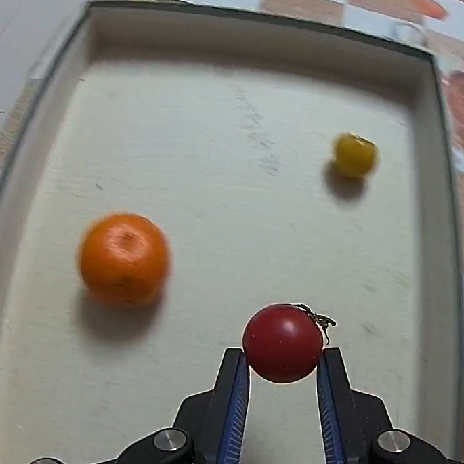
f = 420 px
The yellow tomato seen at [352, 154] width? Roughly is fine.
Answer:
Roughly 1 inch
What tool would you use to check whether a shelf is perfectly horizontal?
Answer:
A spirit level
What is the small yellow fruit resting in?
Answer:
The small yellow fruit is resting in a shallow, pale-bottomed box.
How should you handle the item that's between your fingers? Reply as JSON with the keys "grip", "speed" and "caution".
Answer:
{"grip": "light and even", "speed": "slow", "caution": "avoid squeezing hard, as the skin could split"}
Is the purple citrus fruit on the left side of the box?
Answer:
There is a citrus fruit on the left, but it's orange, not purple.
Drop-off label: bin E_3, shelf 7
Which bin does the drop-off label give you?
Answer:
The drop-off label gives bin E_3.
